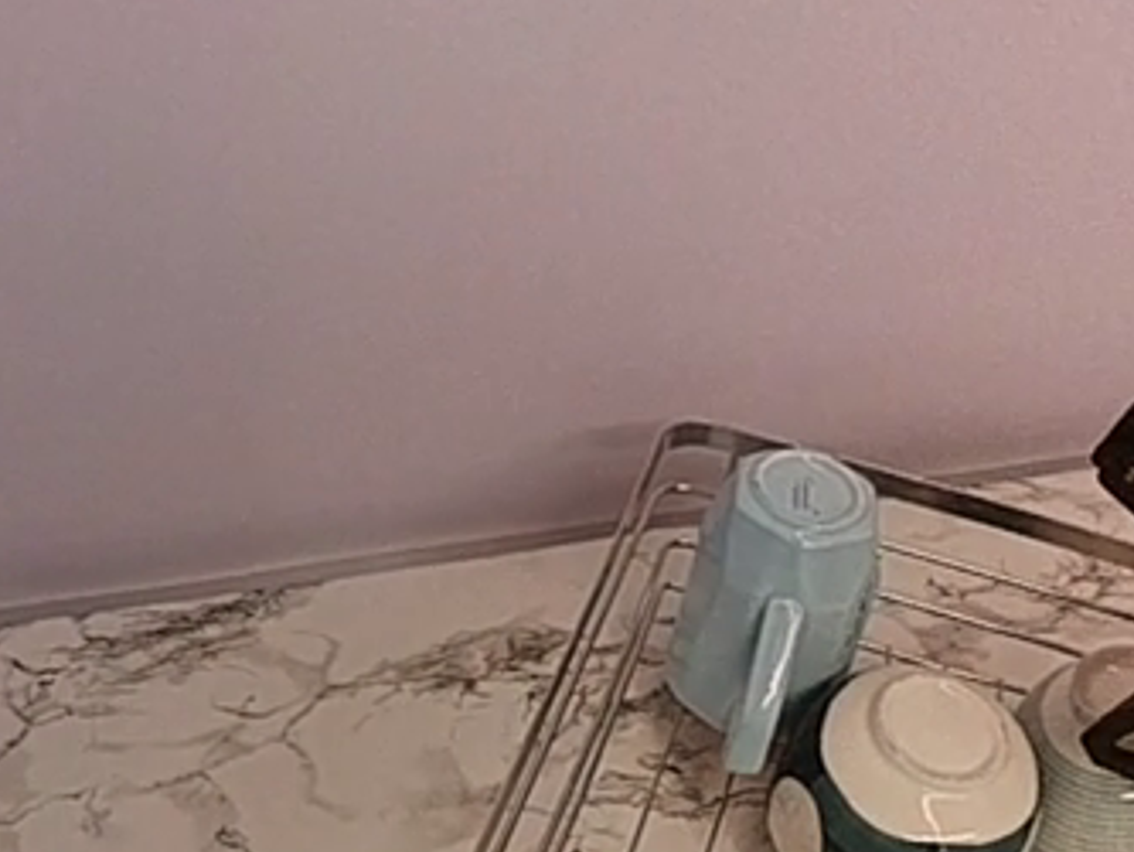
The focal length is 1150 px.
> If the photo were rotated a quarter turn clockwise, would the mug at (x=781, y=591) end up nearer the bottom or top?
bottom
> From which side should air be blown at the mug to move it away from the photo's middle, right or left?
left
